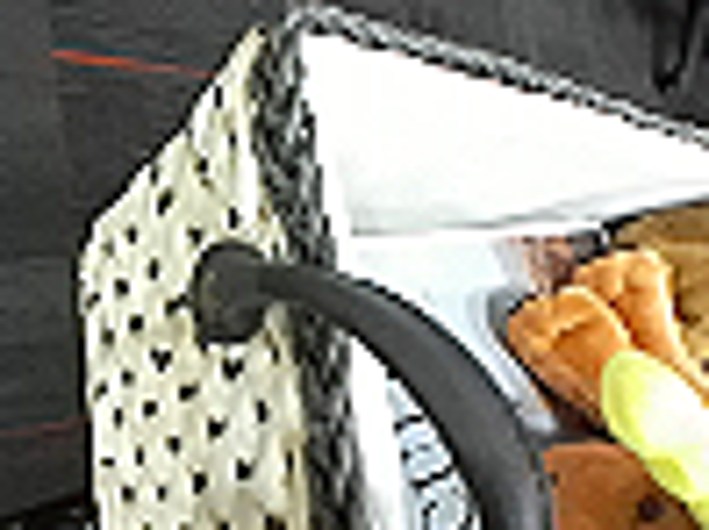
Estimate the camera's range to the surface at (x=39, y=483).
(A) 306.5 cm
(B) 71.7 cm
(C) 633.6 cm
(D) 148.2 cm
B
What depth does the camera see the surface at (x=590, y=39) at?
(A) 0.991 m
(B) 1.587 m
B
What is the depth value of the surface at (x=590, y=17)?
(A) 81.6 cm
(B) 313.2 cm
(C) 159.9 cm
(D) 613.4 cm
C
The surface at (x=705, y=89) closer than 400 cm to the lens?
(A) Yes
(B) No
A
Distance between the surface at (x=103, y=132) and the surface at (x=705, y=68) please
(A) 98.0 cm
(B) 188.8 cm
B
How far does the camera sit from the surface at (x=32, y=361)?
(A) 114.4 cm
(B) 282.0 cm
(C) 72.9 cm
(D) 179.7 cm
C
